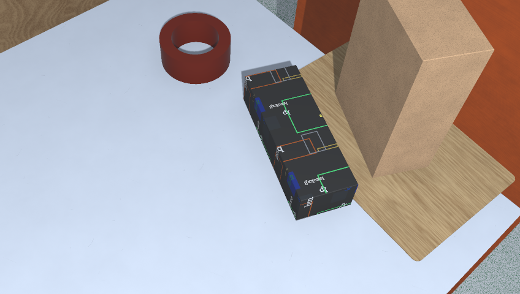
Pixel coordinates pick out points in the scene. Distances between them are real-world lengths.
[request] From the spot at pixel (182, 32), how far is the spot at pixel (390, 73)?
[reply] 38.2 cm.
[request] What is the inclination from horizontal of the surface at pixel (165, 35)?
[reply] 0 deg.
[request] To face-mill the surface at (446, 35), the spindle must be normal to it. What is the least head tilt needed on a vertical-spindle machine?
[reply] 0 deg.
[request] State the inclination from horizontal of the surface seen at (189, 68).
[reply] 90 deg.
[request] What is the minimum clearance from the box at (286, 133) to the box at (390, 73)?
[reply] 5.0 cm.
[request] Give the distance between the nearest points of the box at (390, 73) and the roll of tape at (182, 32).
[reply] 18.1 cm.
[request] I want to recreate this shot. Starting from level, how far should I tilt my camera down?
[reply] 55 deg.
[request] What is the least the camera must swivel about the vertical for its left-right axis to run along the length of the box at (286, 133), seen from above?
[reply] 70 deg.
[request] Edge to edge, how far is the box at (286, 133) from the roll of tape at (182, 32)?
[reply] 6.1 cm.
